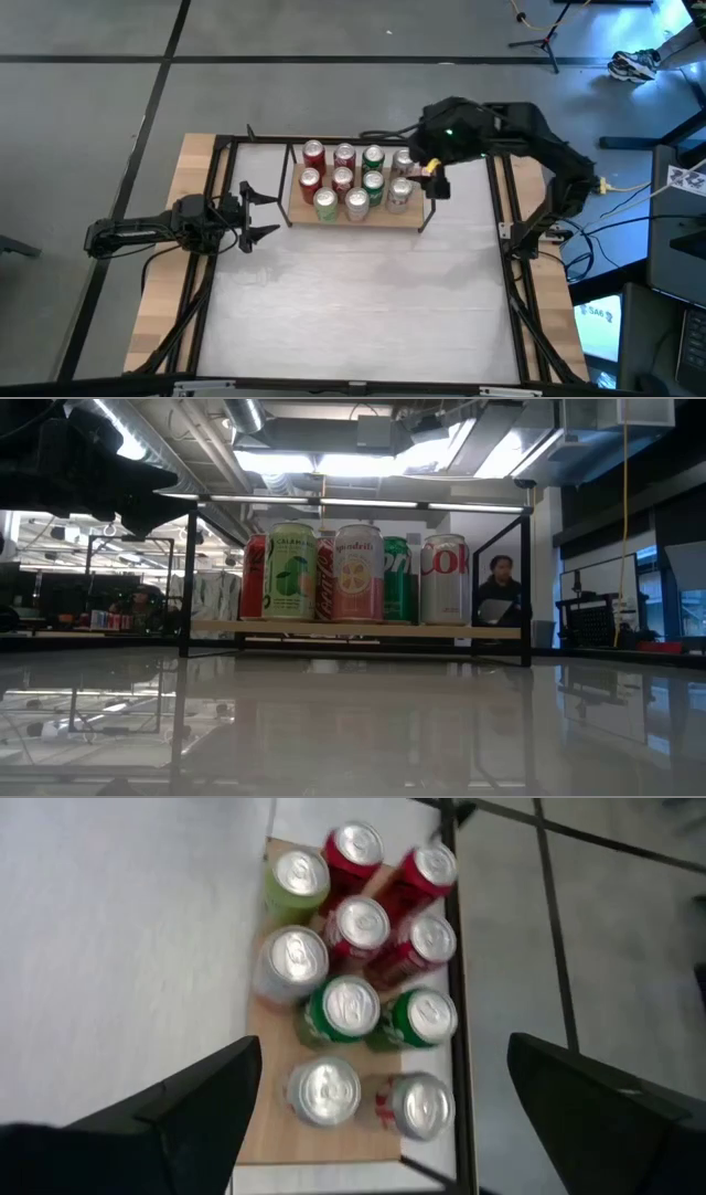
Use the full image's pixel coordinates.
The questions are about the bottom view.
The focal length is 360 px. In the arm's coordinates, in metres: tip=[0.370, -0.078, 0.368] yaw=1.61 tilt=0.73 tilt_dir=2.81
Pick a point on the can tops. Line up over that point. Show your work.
Can tops: at (353, 1008)
Where the gripper would land: (273, 1096)
Error right in the picture ≈ 0.057 m
Error up in the picture ≈ 0.079 m
Picture right, in the arm's axes = (cos(yaw), sin(yaw)) = (cos(1.61), sin(1.61)) = (-0.039, 0.999)
Picture up, in the arm's axes = (-sin(yaw), cos(yaw)) = (-0.999, -0.039)
Move = error right * picture right + error up * picture up = 0.057 * (-0.039, 0.999) + 0.079 * (-0.999, -0.039) = (-0.081, 0.054) m
New position = tip + move = (0.370, -0.078) + (-0.081, 0.054) = (0.289, -0.024) m
Length of the move = sqrt((-0.081)^2 + 0.054^2) = 0.097 m
Lined up already (within 0.02 m)? 0.097 >= 0.02, so no
